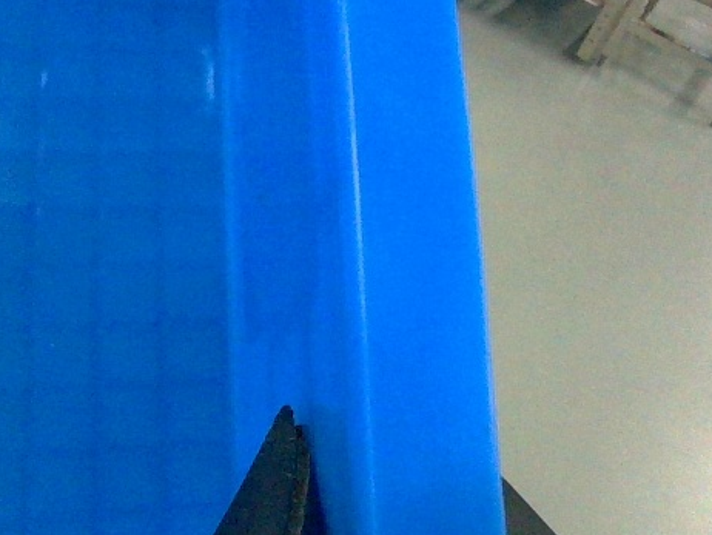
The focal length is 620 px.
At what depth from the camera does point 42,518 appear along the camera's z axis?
0.620 feet

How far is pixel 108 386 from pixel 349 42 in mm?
166

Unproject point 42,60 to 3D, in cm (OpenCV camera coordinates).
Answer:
(-11.5, -7.6, 22.0)

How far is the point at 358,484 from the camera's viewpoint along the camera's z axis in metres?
0.07

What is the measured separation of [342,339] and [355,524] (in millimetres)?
20

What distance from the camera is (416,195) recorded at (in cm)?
7.1

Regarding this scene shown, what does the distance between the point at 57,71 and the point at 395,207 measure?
0.20m

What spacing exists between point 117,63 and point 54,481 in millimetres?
150

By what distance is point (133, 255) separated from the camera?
212 millimetres

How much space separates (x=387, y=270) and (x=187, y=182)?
0.563 feet

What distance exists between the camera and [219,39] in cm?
24.8

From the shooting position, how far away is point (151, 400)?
0.670 feet

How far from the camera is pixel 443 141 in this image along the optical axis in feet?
0.24

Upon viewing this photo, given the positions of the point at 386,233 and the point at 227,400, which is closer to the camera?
the point at 386,233

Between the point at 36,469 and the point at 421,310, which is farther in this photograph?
the point at 36,469

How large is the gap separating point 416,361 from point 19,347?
177 millimetres

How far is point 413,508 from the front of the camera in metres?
0.07

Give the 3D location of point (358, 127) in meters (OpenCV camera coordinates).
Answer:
(0.000, -0.016, 0.072)

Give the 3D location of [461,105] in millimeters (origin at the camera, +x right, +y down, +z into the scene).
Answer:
(12, -19, 75)

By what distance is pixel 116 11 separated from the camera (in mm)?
232

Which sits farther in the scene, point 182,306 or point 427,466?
point 182,306
